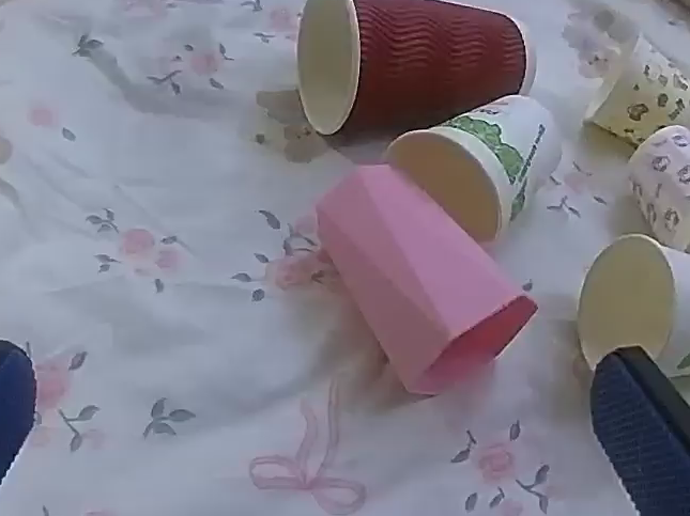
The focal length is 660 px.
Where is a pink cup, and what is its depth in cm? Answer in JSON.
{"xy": [441, 307], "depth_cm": 24.8}
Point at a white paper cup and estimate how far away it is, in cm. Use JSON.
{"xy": [667, 302], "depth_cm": 24.8}
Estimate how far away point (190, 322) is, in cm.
29.0
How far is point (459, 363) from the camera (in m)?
0.264
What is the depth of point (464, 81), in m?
0.355
